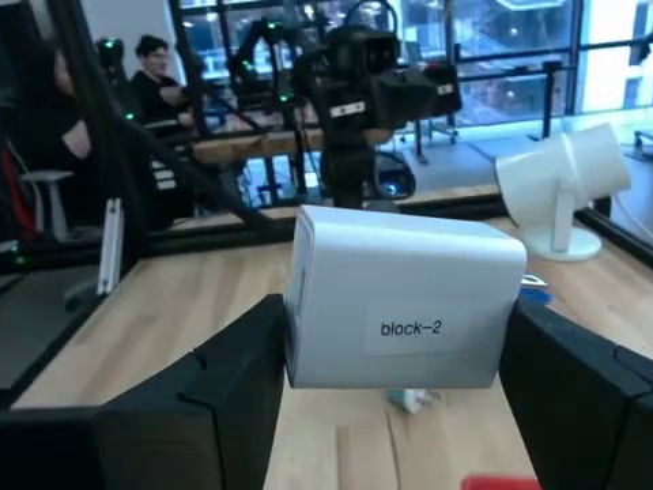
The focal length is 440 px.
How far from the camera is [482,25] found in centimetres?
389.1

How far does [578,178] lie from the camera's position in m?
0.536

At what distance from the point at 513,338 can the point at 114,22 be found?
3395 mm

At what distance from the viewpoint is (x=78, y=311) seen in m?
0.620

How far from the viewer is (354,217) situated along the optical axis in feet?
0.320

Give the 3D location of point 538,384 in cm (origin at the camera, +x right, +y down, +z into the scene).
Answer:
(4.0, 2.6, 8.0)

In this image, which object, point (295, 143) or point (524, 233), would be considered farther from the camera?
point (295, 143)

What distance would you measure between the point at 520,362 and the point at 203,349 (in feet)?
0.199

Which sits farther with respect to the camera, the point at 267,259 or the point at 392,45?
the point at 267,259

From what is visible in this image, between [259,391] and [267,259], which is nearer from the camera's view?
[259,391]

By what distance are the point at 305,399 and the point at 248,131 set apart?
1649mm

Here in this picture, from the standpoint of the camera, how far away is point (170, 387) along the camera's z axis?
6.5 cm

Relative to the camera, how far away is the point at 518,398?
8.8 cm

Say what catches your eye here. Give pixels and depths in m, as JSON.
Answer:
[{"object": "white block", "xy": [399, 320], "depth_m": 0.094}]

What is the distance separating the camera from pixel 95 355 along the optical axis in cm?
51.5

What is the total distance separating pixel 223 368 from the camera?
70mm

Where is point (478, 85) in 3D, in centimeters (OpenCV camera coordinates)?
(143.5, -150.9, 406.3)

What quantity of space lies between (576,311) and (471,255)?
458 millimetres
